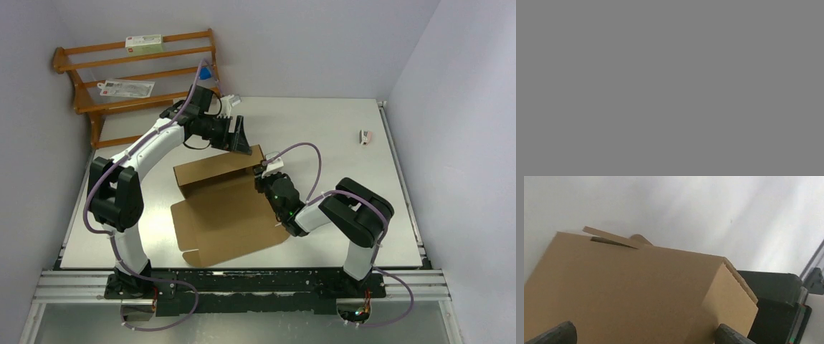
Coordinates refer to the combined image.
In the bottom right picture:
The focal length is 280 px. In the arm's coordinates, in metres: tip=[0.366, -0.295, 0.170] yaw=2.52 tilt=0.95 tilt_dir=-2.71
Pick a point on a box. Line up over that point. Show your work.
Box: pixel (628, 318)
Going straight down, the gripper lands at: (560, 296)
Error right in the picture ≈ -0.011 m (measured parallel to the ground, though from here the point appears right of the landing spot)
Error up in the picture ≈ 0.005 m (measured parallel to the ground, though from here the point appears below the landing spot)
Picture right, in the arm's axes = (cos(yaw), sin(yaw)) = (cos(2.52), sin(2.52)) = (-0.813, 0.582)
Picture up, in the arm's axes = (-sin(yaw), cos(yaw)) = (-0.582, -0.813)
Move = error right × picture right + error up × picture up = -0.011 × (-0.813, 0.582) + 0.005 × (-0.582, -0.813) = (0.006, -0.010) m
New position = tip + move = (0.366, -0.295) + (0.006, -0.010) = (0.372, -0.305) m
Length of the move = √(0.006² + (-0.010)²) = 0.012 m
Already lined up (within 0.02 m)? 0.012 < 0.02, so yes
